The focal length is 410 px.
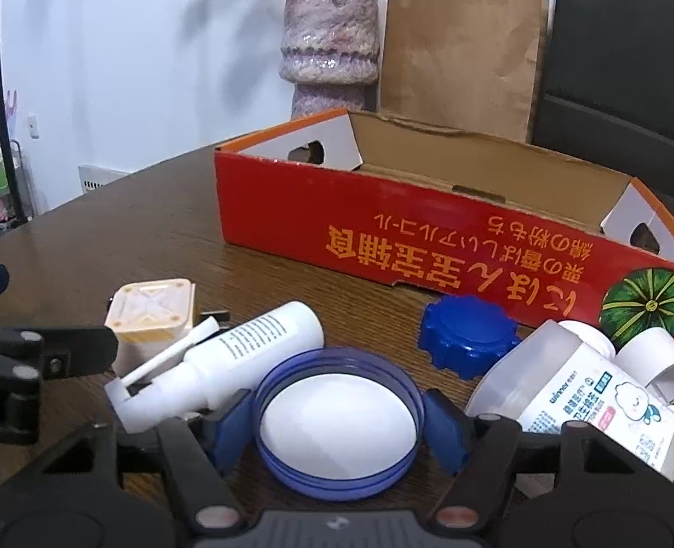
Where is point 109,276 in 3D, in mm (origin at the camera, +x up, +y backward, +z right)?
(1, -256, -161)

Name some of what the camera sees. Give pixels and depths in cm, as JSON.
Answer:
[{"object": "blue lid", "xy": [339, 424], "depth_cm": 13.9}]

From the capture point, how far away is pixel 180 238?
30.6 centimetres

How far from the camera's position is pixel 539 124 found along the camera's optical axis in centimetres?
38.7

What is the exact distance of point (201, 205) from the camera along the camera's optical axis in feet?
1.204

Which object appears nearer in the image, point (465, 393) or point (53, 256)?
point (465, 393)

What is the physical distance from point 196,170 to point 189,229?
17.3 cm

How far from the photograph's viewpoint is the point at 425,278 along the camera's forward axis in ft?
0.798

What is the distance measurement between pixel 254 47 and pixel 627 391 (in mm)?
732

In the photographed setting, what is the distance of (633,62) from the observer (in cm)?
30.2

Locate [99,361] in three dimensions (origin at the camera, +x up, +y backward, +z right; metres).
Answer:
(-0.032, -0.133, -0.090)

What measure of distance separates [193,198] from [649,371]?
1.278 ft

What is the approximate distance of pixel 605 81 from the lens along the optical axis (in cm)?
32.9

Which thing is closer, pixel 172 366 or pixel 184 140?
pixel 172 366

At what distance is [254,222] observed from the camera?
278mm

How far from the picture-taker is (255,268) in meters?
0.272

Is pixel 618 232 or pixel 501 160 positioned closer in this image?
pixel 618 232

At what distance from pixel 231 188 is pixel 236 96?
1.738 ft
